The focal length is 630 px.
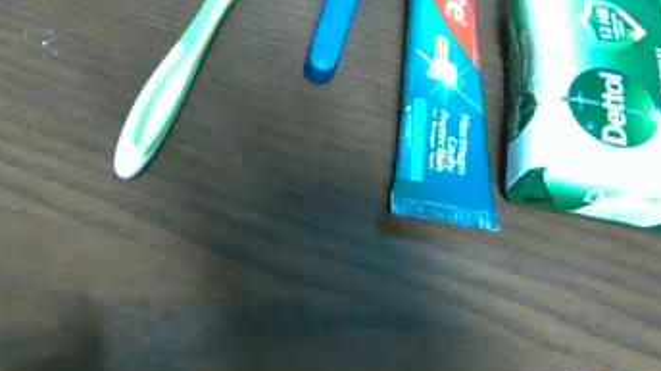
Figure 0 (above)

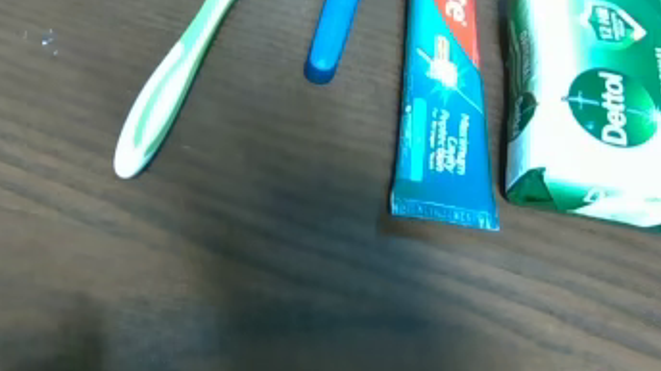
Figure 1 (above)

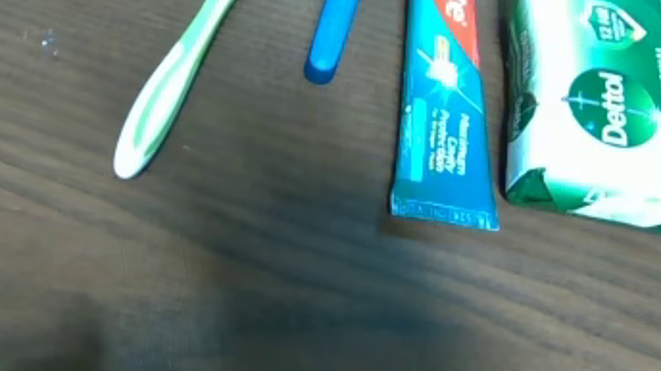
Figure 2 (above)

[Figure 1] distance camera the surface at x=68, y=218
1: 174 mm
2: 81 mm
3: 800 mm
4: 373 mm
1
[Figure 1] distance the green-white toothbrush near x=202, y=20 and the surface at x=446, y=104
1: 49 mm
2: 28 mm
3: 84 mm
3
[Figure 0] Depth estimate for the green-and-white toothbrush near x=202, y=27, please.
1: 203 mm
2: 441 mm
1
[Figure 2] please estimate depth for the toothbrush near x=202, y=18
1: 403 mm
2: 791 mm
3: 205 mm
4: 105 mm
3
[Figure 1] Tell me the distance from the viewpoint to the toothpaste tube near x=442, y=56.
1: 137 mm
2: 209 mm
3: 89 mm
2
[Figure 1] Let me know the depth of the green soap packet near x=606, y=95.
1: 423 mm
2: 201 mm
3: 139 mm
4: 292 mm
2
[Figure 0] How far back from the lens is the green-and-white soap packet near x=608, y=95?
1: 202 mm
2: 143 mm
1
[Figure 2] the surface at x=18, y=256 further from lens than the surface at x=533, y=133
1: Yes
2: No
2
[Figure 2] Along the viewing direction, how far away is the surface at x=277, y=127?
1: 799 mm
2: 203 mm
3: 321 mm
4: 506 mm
2
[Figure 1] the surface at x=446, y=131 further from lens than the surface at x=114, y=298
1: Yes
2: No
1
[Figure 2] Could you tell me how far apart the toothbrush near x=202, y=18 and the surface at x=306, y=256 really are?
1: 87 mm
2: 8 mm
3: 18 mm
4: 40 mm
1
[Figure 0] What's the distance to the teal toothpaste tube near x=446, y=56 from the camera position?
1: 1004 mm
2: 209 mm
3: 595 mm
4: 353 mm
2
